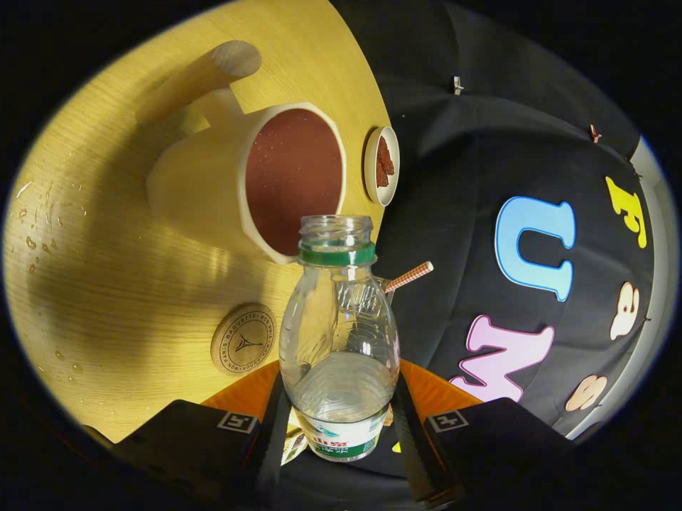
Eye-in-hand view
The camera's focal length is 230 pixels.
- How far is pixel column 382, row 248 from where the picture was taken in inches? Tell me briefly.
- Close to 25.5 inches.
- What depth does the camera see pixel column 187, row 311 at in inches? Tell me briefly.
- The depth is 6.5 inches.
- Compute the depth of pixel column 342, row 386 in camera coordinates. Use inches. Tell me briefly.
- It's about 3.4 inches away.
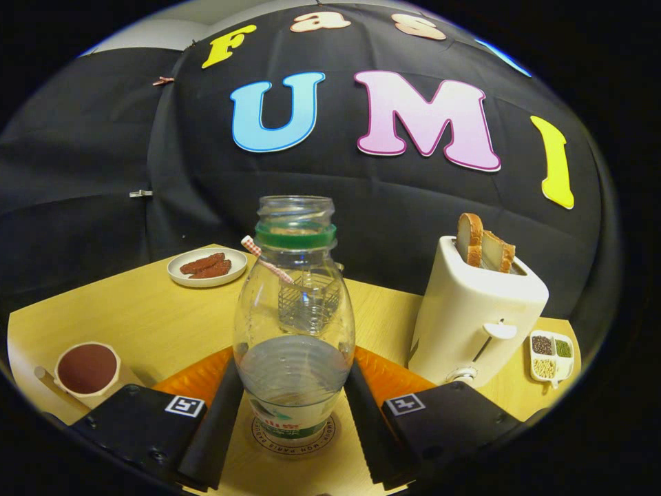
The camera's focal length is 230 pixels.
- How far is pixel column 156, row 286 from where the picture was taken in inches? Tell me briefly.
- Close to 16.0 inches.
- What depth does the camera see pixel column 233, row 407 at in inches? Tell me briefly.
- The depth is 2.8 inches.
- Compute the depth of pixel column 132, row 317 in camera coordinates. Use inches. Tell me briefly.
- It's about 10.9 inches away.
